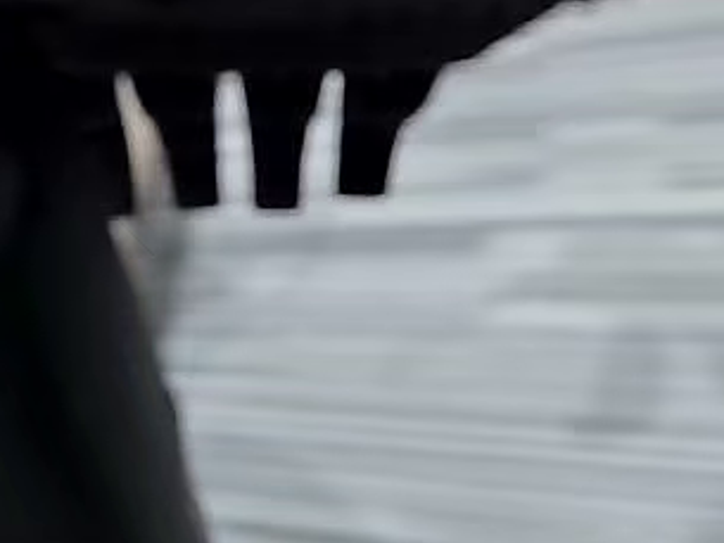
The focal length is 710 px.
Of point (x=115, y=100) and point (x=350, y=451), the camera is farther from point (x=350, y=451).
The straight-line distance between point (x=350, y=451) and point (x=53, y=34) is 645 mm.
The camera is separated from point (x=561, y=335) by 673 mm.
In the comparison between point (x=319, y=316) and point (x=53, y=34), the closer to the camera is point (x=53, y=34).
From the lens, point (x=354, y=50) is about 74 mm away.
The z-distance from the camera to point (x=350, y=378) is 706 mm.
